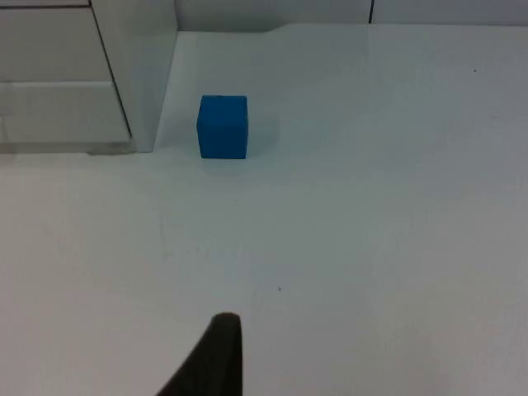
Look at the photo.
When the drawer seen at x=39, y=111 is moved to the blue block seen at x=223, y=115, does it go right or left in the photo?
right
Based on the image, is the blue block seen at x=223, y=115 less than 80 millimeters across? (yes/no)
yes
